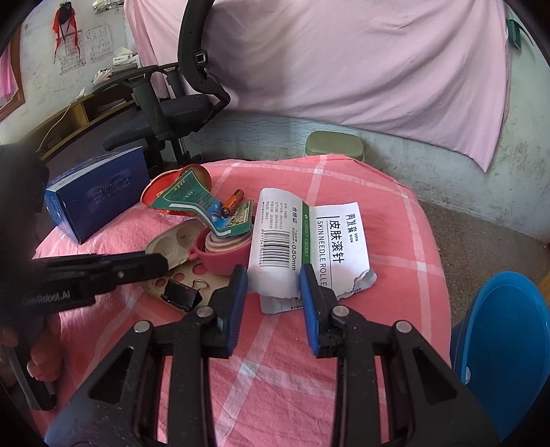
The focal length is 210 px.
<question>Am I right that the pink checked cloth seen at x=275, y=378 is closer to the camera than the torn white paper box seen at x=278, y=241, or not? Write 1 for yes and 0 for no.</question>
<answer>1</answer>
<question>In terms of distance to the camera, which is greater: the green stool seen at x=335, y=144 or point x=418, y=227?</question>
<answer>The green stool seen at x=335, y=144.</answer>
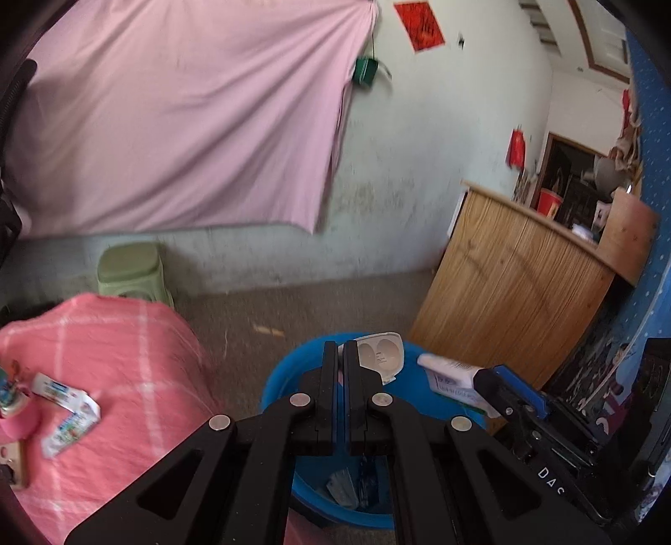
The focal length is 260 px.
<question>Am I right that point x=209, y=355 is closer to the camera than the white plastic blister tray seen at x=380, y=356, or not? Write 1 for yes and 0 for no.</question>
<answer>0</answer>
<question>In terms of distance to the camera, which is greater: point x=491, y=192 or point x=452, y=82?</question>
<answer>Point x=452, y=82.</answer>
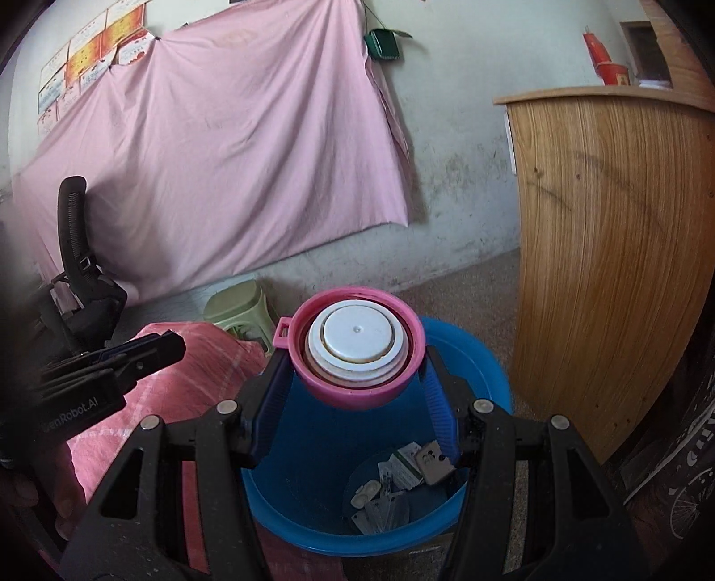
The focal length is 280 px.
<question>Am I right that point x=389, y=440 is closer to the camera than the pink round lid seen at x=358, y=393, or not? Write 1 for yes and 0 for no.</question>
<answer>0</answer>
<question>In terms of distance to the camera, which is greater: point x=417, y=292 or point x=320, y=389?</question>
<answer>Point x=417, y=292.</answer>
